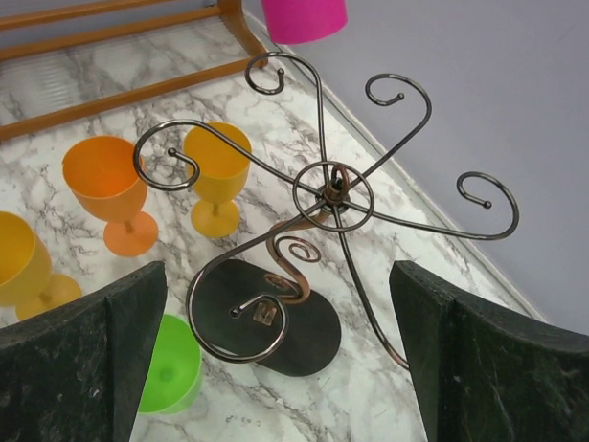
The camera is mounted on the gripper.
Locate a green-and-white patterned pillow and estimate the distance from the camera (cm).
I don't see a green-and-white patterned pillow.
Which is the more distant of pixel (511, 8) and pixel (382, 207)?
Pixel (382, 207) is further away.
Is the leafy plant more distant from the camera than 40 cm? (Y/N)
This photo doesn't show any leafy plant.
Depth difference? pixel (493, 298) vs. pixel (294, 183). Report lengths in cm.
Approximately 36.2 cm.
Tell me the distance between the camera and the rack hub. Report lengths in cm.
24.6 cm.
